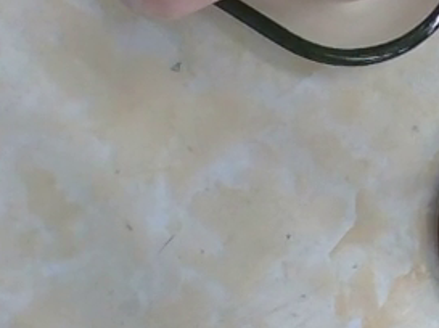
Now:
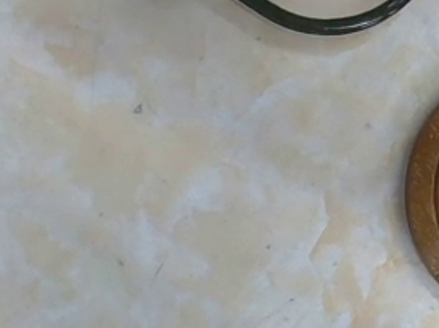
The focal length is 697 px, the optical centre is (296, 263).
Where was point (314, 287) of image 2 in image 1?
[329, 286]
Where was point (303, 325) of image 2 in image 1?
[310, 324]
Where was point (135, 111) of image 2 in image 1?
[173, 69]
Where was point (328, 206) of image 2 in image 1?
[359, 205]
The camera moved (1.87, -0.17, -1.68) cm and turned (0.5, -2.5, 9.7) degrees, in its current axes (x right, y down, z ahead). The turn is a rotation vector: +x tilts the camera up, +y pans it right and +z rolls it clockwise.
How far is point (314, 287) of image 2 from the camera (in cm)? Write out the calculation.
In image 1: (329, 286)
Lens distortion: small
With the camera's turn undone = (329, 286) rotated by (-0.5, 2.5, -9.7) degrees = (363, 284)
Disparity in x = 363 - 314 = 49 px
Pixels from centre = 363 - 296 = 67 px
Depth = (focal length · move right - pixels from centre · move ahead) / disparity = (697 · 1.87 - 67 · (-1.68)) / 49 = (1303.39 - (-112.56)) / 49 = 1415.95 / 49 = 28.9 cm
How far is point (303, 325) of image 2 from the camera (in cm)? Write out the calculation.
In image 1: (310, 324)
Lens distortion: small
With the camera's turn undone = (310, 324) rotated by (-0.5, 2.5, -9.7) degrees = (351, 324)
Disparity in x = 351 - 303 = 48 px
Pixels from centre = 351 - 296 = 55 px
Depth = (focal length · move right - pixels from centre · move ahead) / disparity = (697 · 1.87 - 55 · (-1.68)) / 48 = (1303.39 - (-92.4)) / 48 = 1395.79 / 48 = 29.1 cm
